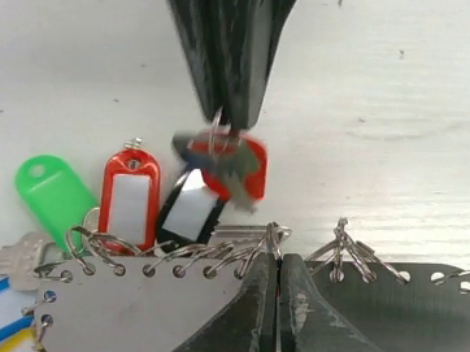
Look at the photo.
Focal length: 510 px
Measuring horizontal pixel position from the image's left edge, is the red-tagged key at 130,199 nearer to that edge than the small silver key at 14,261?
No
If you slide a sheet of paper down over the printed photo from its top edge, which of the small silver key at 14,261 or the red-tagged key at 130,199 gets hidden first?
The red-tagged key
Want the small silver key at 14,261 farther from the image centre? Push it from which side, left or right?
Right
If this picture were projected onto a translucent screen, which side would the red-tagged key at 130,199 be on for someone watching from behind it: right or left?
Right
Trimming the image upward from its lower edge, which of the small silver key at 14,261 or the green-tagged key at 49,186 is the first to be trimmed off?
The small silver key
